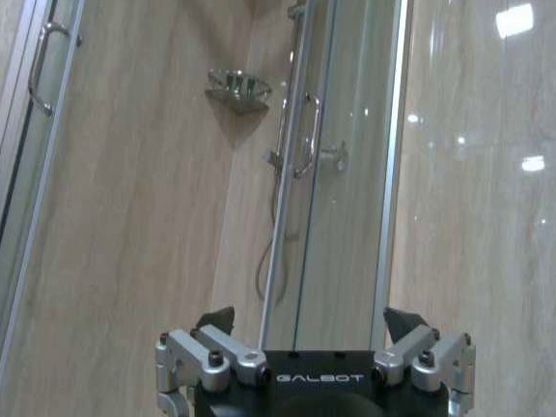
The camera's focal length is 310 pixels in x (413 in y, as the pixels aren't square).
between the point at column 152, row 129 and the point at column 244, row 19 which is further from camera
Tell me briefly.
Probably the point at column 244, row 19.
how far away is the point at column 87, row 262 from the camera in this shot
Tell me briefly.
1.14 metres, roughly.
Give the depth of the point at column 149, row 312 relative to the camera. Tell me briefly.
It's 1.30 metres away.
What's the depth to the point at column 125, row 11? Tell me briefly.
It's roughly 1.24 metres from the lens.
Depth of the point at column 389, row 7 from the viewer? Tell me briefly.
1.09 metres or so.
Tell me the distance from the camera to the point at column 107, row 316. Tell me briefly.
Roughly 1.19 metres.
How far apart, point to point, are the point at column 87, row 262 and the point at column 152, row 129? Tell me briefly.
I get 0.45 metres.
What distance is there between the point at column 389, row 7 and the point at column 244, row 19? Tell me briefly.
Estimated: 0.81 metres.
